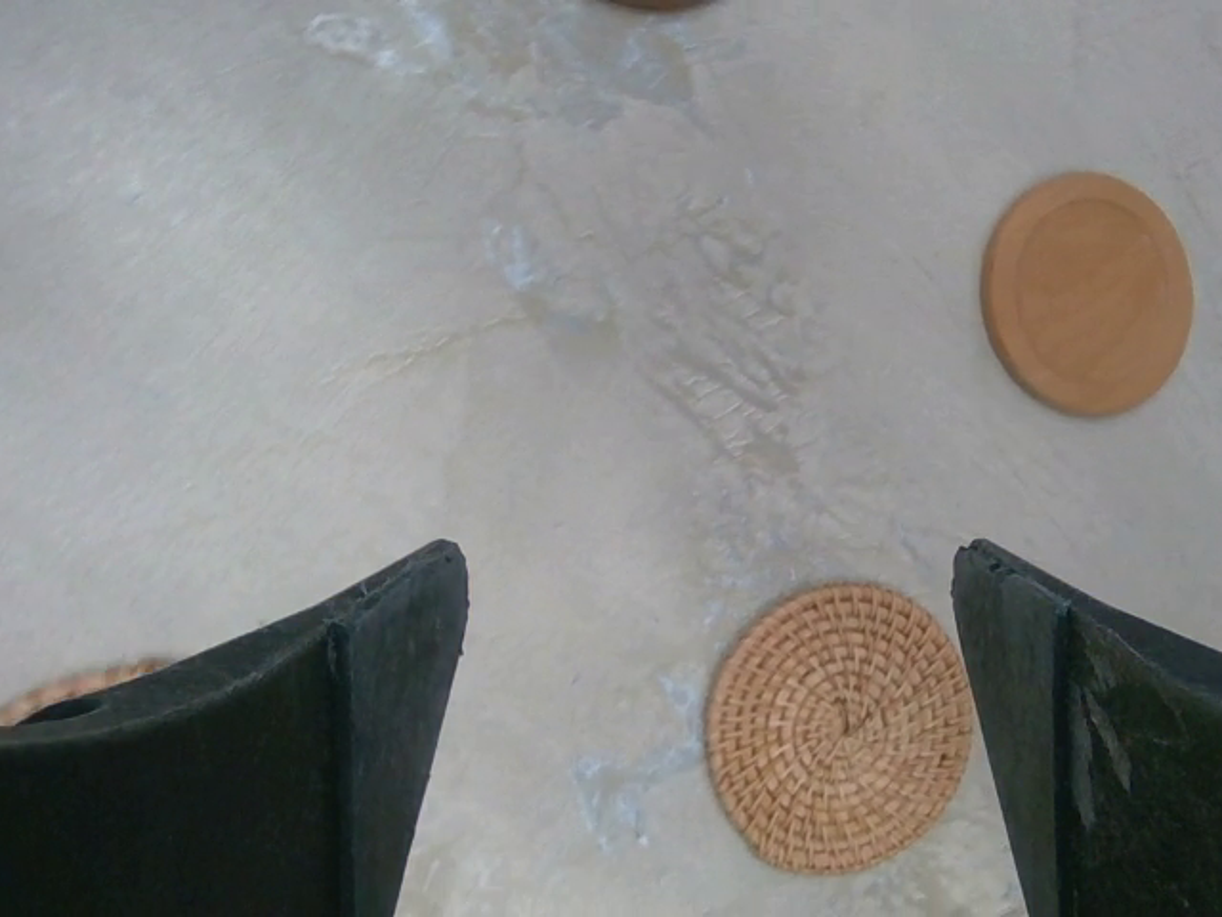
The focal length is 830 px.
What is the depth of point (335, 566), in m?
0.245
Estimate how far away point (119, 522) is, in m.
0.230
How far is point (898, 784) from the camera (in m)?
0.289
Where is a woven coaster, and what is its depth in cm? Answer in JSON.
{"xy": [839, 726], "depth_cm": 28.3}
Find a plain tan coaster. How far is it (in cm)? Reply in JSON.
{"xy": [1087, 291], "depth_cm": 30.7}
